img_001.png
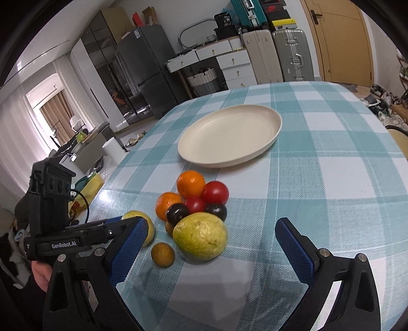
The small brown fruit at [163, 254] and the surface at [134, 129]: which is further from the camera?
the surface at [134, 129]
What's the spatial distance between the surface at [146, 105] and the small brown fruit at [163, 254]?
2.74 meters
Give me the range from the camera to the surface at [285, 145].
0.23 meters
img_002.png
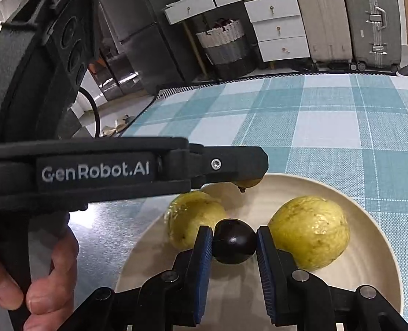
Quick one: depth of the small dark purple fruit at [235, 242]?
0.11 meters
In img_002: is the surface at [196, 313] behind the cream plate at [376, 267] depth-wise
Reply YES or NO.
NO
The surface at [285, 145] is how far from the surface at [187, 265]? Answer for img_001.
0.22 meters
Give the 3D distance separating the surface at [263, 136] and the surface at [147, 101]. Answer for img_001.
2.40 meters
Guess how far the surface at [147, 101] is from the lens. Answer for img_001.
2.10 meters
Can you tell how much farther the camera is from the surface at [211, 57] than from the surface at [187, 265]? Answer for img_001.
1.27 meters
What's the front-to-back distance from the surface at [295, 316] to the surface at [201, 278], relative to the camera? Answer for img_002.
0.02 meters
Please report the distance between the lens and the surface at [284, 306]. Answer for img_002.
0.06 meters
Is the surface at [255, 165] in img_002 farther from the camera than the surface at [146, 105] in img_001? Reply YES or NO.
NO
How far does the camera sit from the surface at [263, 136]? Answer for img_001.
0.26 meters
